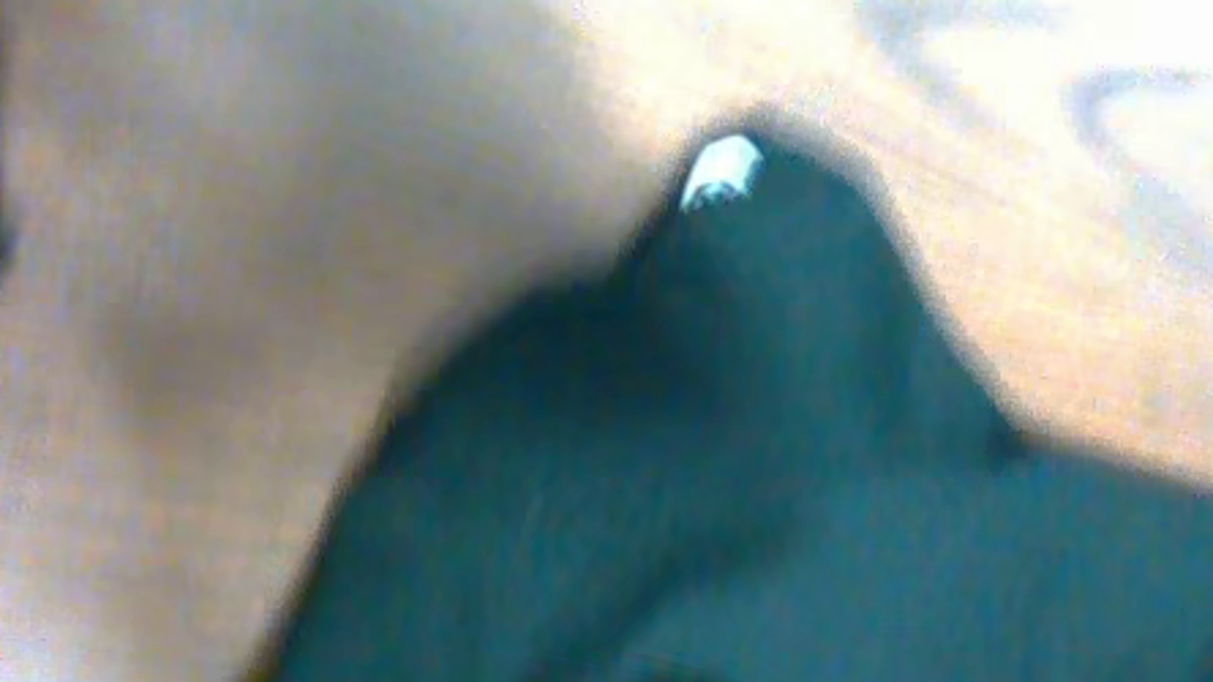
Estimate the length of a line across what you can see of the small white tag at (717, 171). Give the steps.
True size ≈ 2.4 cm
Endpoints: (686, 180), (765, 159)
Size in the image = √((765 − 686)² + (180 − 159)²) = 82 px
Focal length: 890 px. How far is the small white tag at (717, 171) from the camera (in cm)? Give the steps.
Depth = focal length × true size / size in the image = 890 × 2.4 / 82 = 26.0 cm
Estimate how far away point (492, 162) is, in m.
0.227
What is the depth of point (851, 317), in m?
0.259
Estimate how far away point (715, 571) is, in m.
0.235
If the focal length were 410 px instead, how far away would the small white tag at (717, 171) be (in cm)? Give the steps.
Depth = focal length × true size / size in the image = 410 × 2.4 / 82 = 12.0 cm
